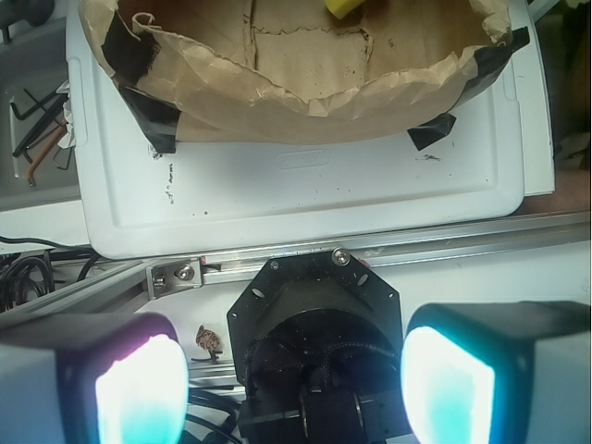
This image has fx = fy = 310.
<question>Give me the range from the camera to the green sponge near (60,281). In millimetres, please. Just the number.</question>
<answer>Not in the image.</answer>
<question>Please tell me the depth of the aluminium rail near (371,249) as seen from the camera. In millimetres, please. Just the number.</question>
<answer>268</answer>
<question>How far would I have to move to get from the white plastic lid near (305,185) to the spot at (184,206) in a straight line? In millimetres, please. Just the number.</question>
<answer>110</answer>
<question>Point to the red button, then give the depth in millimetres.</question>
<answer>Not in view.</answer>
